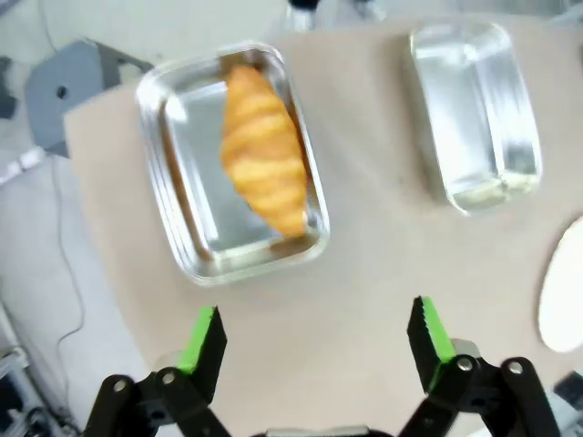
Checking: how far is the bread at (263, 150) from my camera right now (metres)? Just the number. 0.24
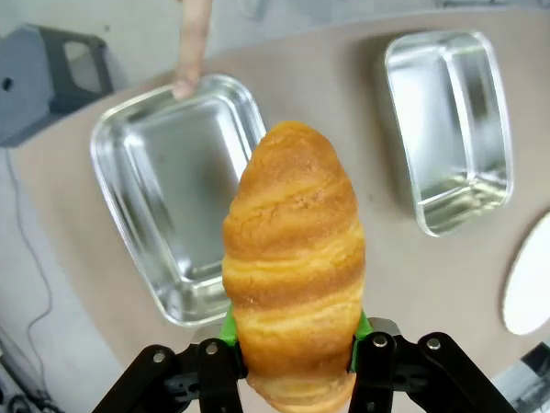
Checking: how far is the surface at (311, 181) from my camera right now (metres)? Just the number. 0.10
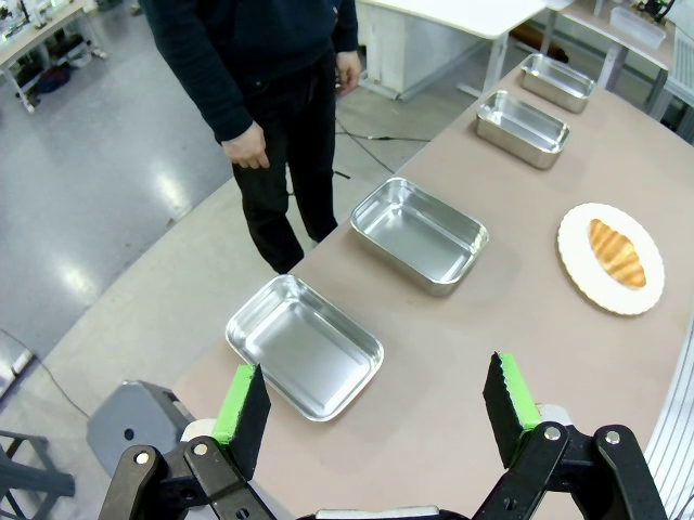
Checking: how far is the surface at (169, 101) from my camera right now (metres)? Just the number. 2.39
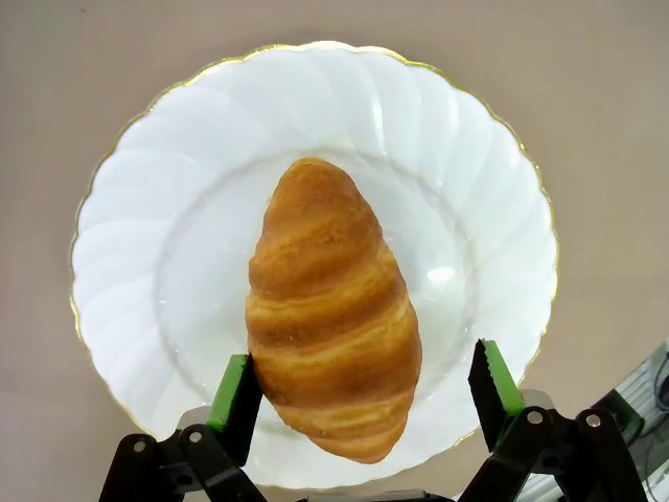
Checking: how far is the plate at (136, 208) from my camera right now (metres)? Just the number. 0.13
